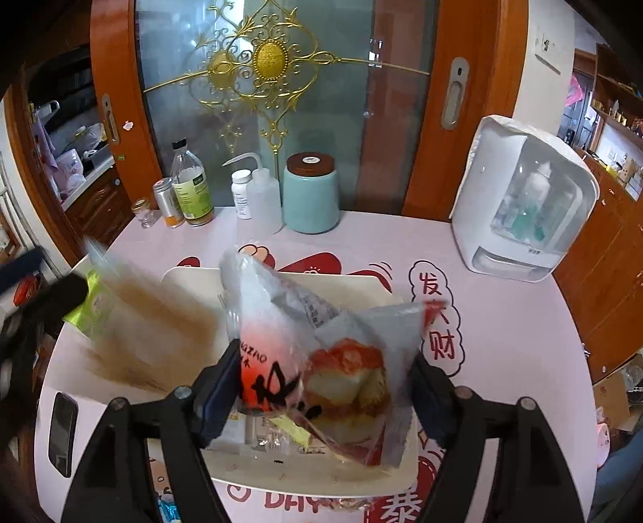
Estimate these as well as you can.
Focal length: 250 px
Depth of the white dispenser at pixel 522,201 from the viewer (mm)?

296 mm

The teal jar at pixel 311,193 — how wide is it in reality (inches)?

3.9 in

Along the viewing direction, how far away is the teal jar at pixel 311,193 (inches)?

15.7 in

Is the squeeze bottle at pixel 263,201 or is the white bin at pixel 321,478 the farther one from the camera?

the squeeze bottle

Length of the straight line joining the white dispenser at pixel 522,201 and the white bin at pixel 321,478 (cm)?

49.1 cm

